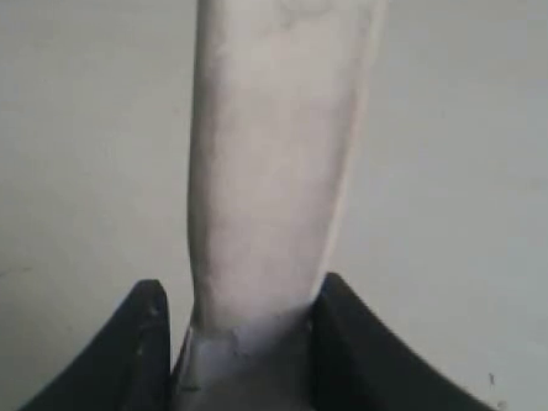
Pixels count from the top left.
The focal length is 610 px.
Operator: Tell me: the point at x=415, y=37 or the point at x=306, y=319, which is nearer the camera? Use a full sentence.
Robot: Of the point at x=415, y=37 and the point at x=306, y=319, the lower depth value goes to the point at x=306, y=319.
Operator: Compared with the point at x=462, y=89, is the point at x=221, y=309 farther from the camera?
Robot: No
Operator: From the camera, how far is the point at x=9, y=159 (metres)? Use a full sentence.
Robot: The point at x=9, y=159 sits 0.470 meters from the camera.
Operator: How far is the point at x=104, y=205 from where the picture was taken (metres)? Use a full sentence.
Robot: The distance from the camera to the point at x=104, y=205 is 0.415 meters.
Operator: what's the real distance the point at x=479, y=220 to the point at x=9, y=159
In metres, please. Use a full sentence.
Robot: A string stretched from the point at x=479, y=220 to the point at x=9, y=159 would measure 0.349 meters.
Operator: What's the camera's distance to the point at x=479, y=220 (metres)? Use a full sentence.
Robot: From the lens, the point at x=479, y=220 is about 0.325 meters away.
